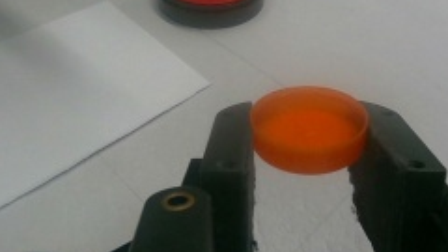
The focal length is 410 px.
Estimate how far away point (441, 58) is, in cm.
23.5
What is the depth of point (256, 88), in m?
0.21
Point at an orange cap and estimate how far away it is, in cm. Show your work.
Location: (314, 120)
Edges: (252, 129), (366, 129)
Size in the image = 366 - 252 = 114 px
Actual size ≈ 2.3 cm
Depth = focal length · actual size / size in the image = 410 · 2.3 / 114 = 8.3 cm
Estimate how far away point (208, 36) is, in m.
0.24
